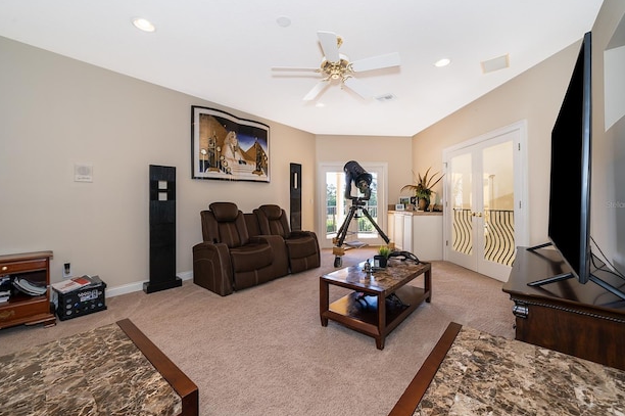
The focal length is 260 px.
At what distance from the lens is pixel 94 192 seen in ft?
9.72

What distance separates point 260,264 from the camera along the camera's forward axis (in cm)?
337

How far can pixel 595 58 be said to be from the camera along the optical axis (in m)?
2.05

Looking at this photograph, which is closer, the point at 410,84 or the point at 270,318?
the point at 270,318

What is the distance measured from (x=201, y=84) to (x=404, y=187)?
14.1 feet

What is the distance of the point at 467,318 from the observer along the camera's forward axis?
95.7 inches

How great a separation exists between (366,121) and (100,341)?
4.76 m

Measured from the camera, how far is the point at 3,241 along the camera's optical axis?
2.45 m

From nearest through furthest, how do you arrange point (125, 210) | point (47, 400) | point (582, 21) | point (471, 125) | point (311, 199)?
point (47, 400) → point (582, 21) → point (125, 210) → point (471, 125) → point (311, 199)

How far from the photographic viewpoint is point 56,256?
108 inches

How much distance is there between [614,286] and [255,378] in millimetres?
2043

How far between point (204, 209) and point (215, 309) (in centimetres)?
175

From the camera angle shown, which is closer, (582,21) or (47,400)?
(47,400)

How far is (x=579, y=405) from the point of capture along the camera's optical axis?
605 millimetres

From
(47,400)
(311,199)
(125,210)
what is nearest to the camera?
(47,400)

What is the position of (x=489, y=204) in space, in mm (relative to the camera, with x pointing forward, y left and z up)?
(3642, -2541, 46)

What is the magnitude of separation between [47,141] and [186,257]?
6.49 feet

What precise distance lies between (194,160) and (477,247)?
4.43m

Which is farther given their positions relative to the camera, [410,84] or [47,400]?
[410,84]

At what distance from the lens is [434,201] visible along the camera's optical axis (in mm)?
5014

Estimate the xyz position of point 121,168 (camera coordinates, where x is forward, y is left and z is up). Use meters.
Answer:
(3.14, 2.32, 0.49)

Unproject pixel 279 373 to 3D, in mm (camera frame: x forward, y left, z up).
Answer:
(1719, 218, -1094)

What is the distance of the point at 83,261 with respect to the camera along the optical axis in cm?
291
